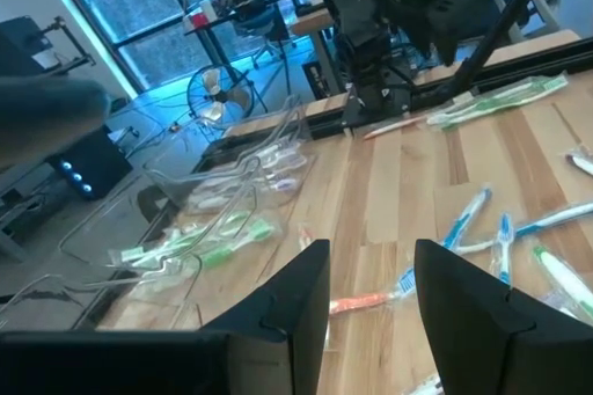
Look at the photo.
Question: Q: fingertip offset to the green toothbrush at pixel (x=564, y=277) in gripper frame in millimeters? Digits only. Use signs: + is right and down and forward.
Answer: [158, 105, 149]

